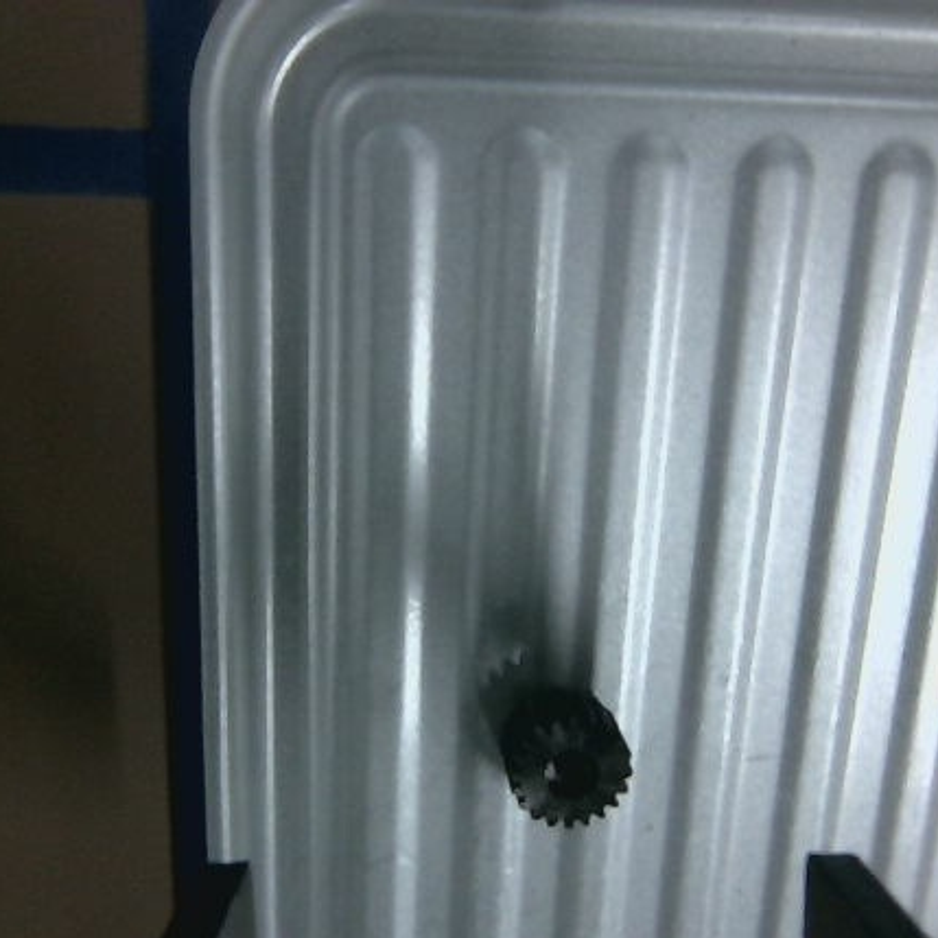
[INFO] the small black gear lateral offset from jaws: 9 mm to the right
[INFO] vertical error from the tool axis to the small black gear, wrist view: 16 mm up
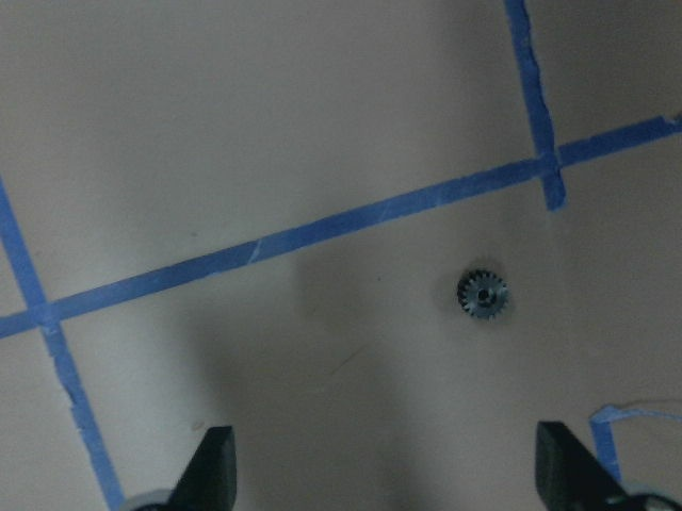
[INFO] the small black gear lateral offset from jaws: 52 mm to the right
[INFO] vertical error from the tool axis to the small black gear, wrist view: 34 mm up
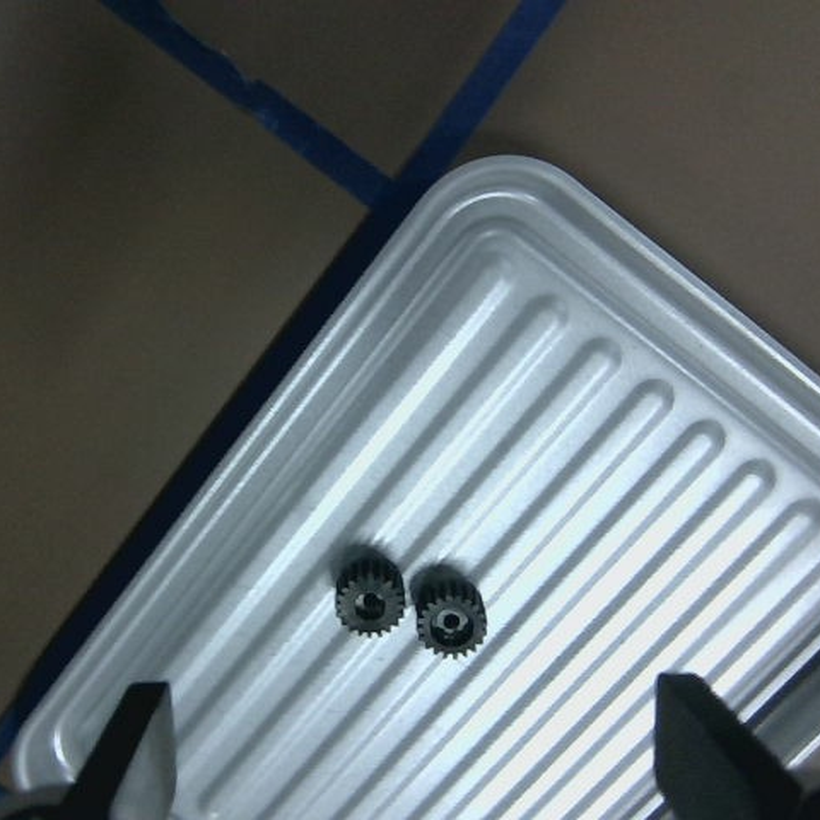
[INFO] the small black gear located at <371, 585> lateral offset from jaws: 6 mm to the left
